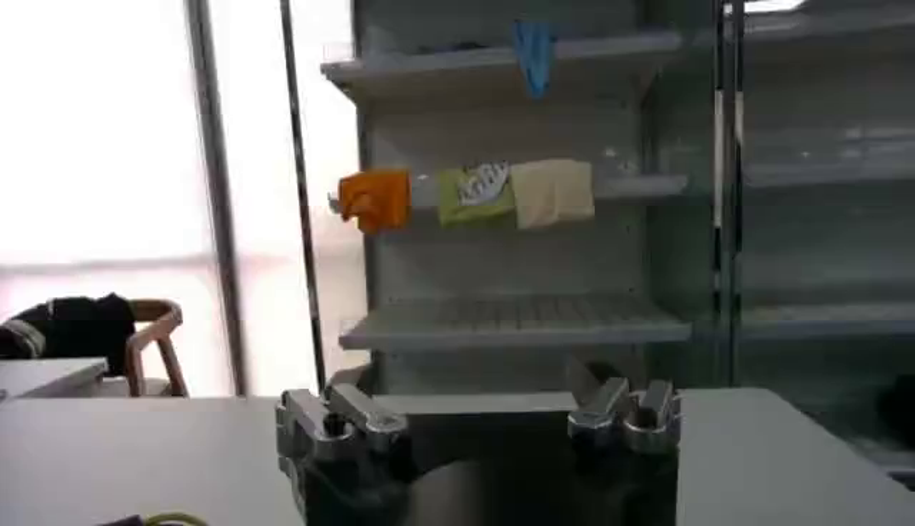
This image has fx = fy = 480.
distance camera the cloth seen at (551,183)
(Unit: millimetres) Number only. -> 1156
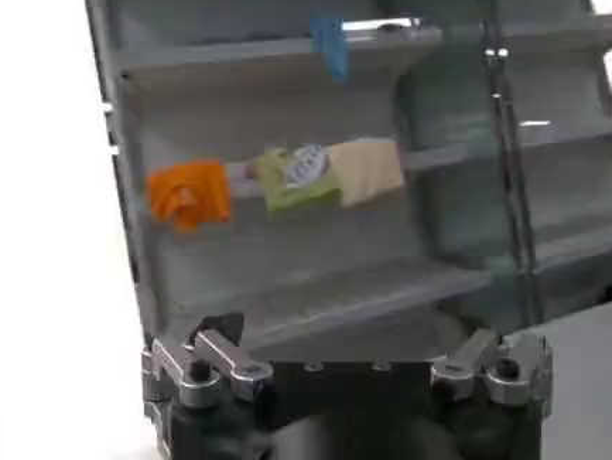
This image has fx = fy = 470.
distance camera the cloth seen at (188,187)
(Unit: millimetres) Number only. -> 1073
